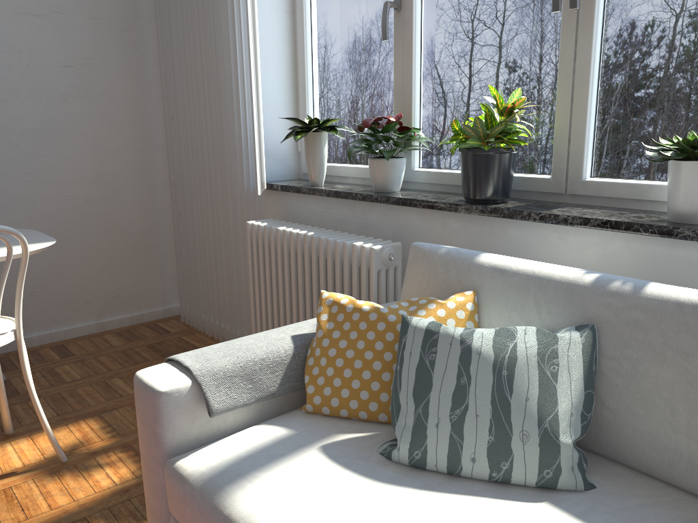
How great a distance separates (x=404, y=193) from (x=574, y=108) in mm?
699

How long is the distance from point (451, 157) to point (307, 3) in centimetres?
114

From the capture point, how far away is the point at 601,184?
6.25 ft

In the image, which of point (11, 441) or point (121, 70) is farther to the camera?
point (121, 70)

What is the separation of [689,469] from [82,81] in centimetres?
342

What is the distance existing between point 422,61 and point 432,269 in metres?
1.08

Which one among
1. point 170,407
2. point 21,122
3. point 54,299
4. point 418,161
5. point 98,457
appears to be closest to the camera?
point 170,407

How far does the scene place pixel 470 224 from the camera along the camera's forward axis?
205cm

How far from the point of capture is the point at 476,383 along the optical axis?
1.30 meters

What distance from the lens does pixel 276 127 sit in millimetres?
2995

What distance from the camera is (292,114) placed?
3041 millimetres

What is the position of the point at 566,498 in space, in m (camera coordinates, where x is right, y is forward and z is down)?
(0.43, 1.20, 0.45)

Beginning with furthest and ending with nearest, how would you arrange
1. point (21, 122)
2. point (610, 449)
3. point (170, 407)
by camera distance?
point (21, 122) → point (170, 407) → point (610, 449)

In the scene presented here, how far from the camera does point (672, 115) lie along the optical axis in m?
1.75

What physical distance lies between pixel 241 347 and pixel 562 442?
2.75 ft

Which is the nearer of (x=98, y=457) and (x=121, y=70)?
(x=98, y=457)

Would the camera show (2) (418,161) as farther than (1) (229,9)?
No

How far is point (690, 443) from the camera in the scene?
1.20 metres

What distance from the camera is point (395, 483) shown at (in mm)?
1259

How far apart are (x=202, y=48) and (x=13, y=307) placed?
177 centimetres

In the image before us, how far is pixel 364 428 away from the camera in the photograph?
1.49 m

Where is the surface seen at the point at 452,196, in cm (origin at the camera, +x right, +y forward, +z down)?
(38, 225, -28)

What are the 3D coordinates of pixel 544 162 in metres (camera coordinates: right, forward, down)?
(0.68, 2.09, -0.38)
